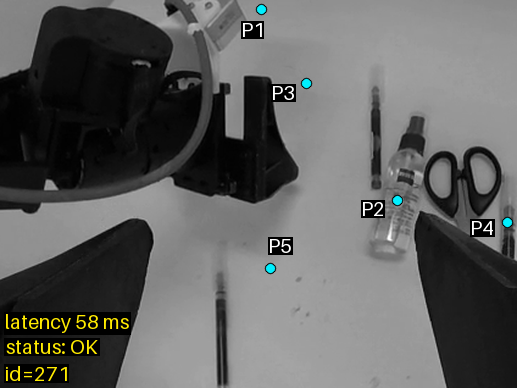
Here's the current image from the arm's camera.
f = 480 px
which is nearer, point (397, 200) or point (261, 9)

point (397, 200)

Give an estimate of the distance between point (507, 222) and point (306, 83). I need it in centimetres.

26.1 cm

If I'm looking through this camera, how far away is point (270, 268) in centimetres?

45.5 cm

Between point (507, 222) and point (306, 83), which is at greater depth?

point (306, 83)

